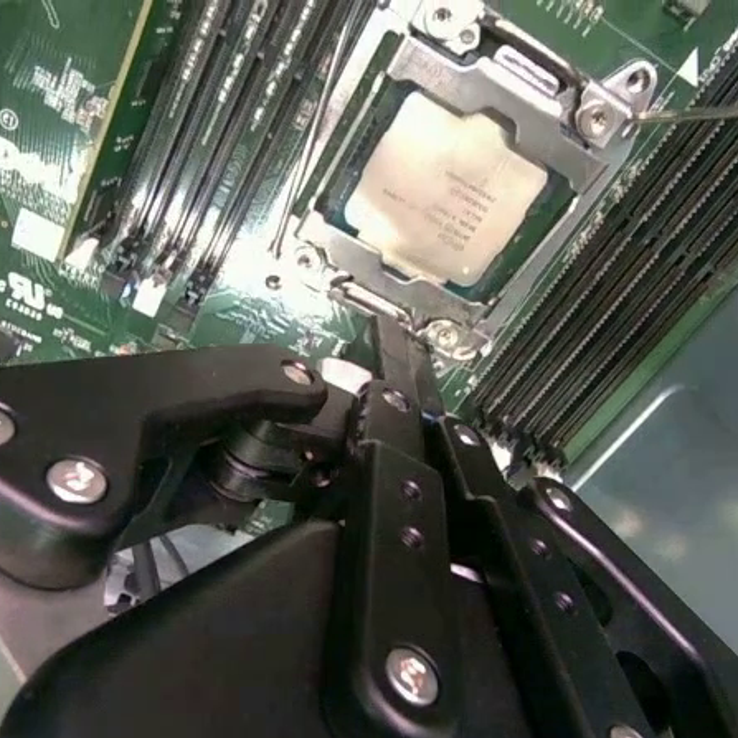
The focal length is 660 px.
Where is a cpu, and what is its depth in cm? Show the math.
Position in the image: (453, 197)
Edges: (396, 265), (490, 119)
Size in the image = √((490 - 396)² + (265 - 119)²) = 174 px
True size ≈ 4.5 cm
Depth = focal length · true size / size in the image = 660 · 4.5 / 174 = 17.1 cm
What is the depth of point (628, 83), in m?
0.168
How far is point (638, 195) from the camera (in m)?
0.180
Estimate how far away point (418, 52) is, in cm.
15.2
